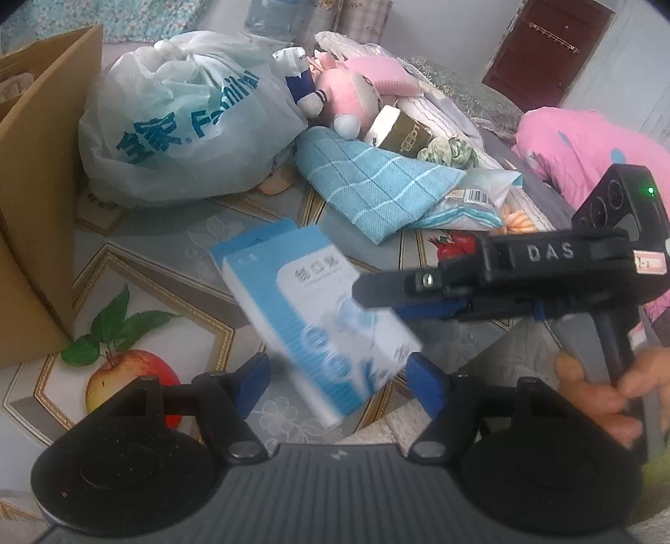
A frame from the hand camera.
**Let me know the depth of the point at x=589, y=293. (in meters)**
Looks like 0.121 m.

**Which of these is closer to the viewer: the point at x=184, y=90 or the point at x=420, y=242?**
It looks like the point at x=184, y=90 is nearer.

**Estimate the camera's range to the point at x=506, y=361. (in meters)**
Roughly 0.238 m from the viewpoint.

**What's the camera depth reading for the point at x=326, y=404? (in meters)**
The point at x=326, y=404 sits about 0.143 m away.

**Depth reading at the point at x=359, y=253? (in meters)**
0.246 m from the camera.

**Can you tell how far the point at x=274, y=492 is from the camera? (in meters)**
Roughly 0.049 m from the viewpoint.

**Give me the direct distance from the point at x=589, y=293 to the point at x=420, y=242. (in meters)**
About 0.176 m, straight-line.

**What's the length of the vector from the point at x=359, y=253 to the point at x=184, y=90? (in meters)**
Roughly 0.183 m in a straight line.

